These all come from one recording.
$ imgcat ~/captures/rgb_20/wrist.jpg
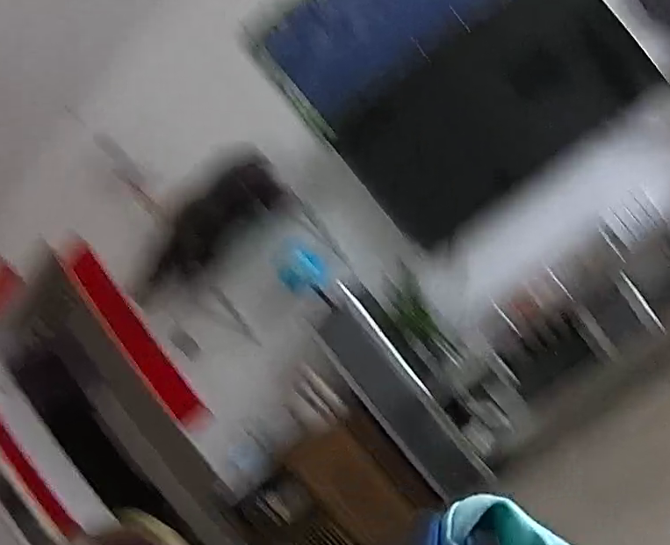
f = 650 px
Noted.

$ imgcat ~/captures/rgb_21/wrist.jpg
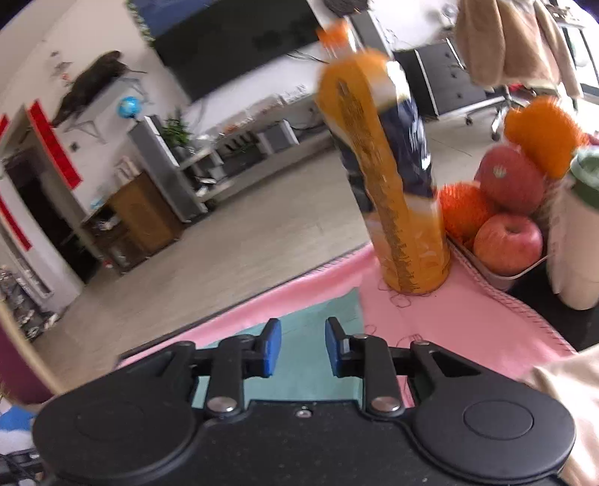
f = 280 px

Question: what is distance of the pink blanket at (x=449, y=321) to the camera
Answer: 0.28 m.

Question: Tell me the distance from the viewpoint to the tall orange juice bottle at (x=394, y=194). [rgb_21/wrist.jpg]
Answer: 0.25 m.

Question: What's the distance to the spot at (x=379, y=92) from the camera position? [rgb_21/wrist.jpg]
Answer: 0.20 m.

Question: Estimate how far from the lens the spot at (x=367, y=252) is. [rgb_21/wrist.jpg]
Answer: 0.40 m.

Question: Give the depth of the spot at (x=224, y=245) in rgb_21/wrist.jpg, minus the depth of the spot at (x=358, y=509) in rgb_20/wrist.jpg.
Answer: -0.89 m.

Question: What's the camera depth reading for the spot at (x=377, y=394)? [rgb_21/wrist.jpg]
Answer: 0.06 m.

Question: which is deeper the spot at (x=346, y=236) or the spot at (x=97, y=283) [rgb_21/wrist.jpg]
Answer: The spot at (x=97, y=283).

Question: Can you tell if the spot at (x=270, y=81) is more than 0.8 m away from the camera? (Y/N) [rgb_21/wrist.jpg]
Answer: Y.

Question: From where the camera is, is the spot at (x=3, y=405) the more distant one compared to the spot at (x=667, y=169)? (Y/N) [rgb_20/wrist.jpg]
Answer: Y.

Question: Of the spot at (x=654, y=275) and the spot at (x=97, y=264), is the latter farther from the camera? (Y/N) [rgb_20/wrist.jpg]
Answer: Y.

